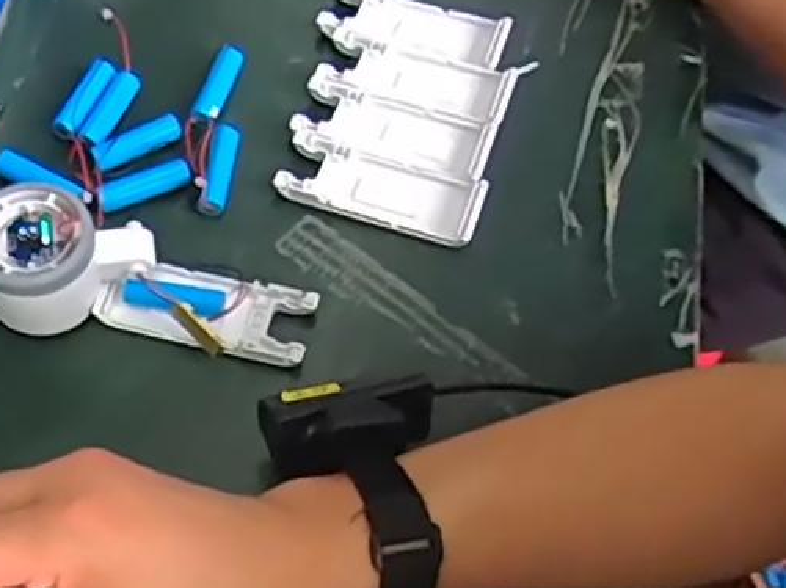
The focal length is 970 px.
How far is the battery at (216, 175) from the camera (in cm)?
50.4
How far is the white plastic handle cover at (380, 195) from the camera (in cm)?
50.3
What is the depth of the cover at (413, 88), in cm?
53.4
